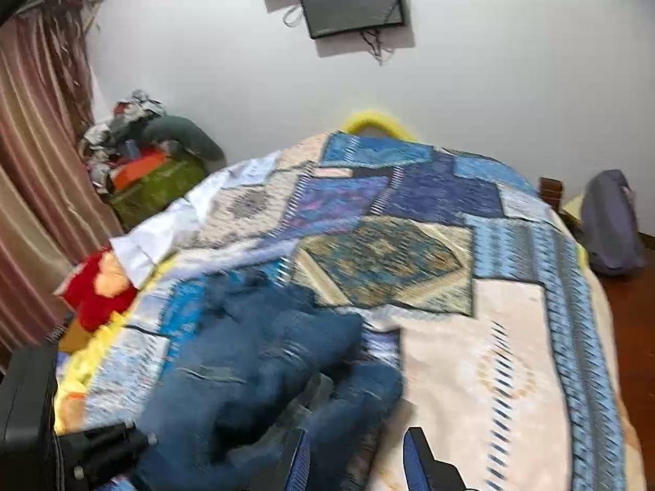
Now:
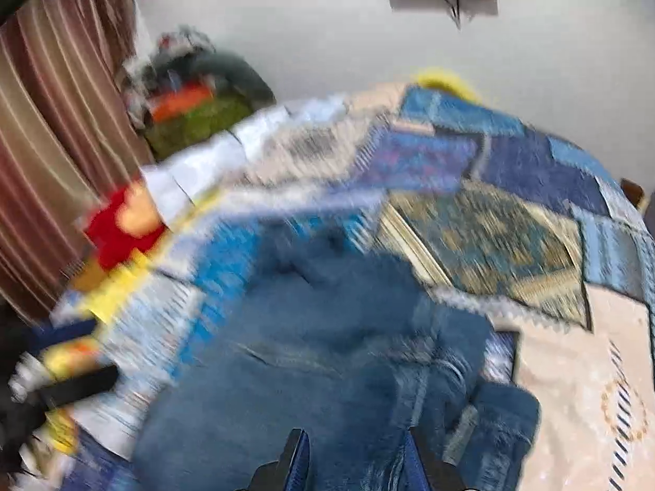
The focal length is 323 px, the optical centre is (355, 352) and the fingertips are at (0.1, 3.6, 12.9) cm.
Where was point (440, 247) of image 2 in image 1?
[339, 275]
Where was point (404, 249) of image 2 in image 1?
[312, 281]
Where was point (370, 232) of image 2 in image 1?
[288, 272]
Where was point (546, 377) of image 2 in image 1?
[426, 360]
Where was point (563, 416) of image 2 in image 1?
[444, 387]
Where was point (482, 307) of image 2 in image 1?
[373, 316]
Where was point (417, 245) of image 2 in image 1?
[322, 276]
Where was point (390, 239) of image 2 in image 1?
[302, 276]
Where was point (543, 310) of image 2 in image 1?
[425, 308]
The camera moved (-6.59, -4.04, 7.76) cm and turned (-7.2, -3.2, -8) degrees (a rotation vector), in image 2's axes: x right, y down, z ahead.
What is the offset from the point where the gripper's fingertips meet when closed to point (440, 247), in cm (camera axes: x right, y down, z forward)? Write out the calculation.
Same point in image 1: (339, 275)
Lens distortion: too large to triangulate
Depth by eye ≈ 30.1 cm
Right of the camera ≈ 8.4 cm
Down from the camera ≈ -10.4 cm
From the fingertips = (right, down, depth) - fingertips = (8.4, -10.4, 30.1) - (0.1, 3.6, 12.9) = (8.3, -14.0, 17.2) cm
Is that point where the fingertips would close? no
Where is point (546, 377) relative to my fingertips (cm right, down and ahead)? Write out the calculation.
Same point in image 1: (426, 360)
Lens distortion: too large to triangulate
Depth by eye ≈ 22.3 cm
Right of the camera ≈ 15.1 cm
Down from the camera ≈ 2.0 cm
From the fingertips = (right, down, depth) - fingertips = (15.1, 2.0, 22.3) - (0.1, 3.6, 12.9) = (15.0, -1.6, 9.4) cm
Is that point where the fingertips would close? no
